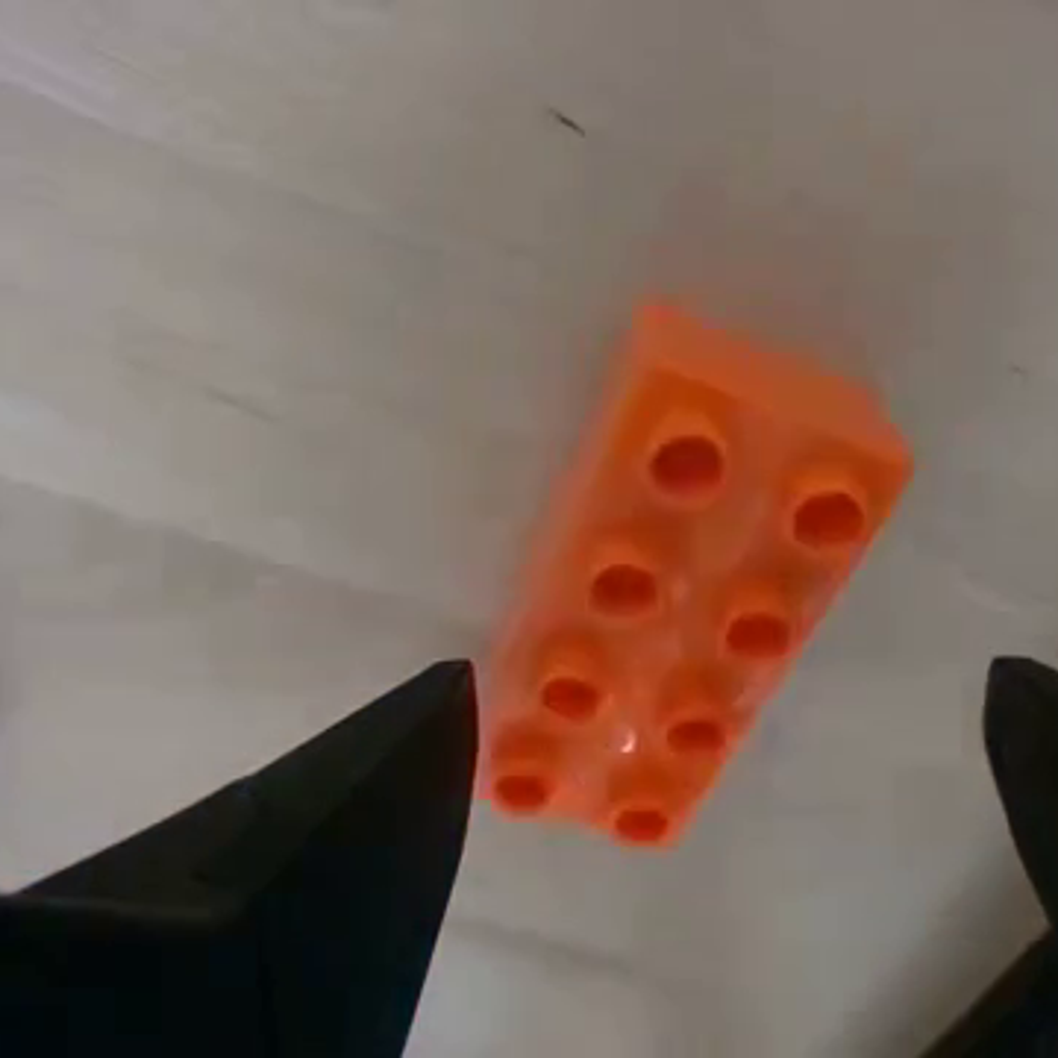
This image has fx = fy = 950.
If the arm reached for the image centre instead of the small orange studded plastic brick at 733,486, which way would it need to shift to reach the small orange studded plastic brick at 733,486, left or right?
right
If a hook dragged the small orange studded plastic brick at 733,486 horizontally until it lined up with the picture's centre, would it move right or left?
left
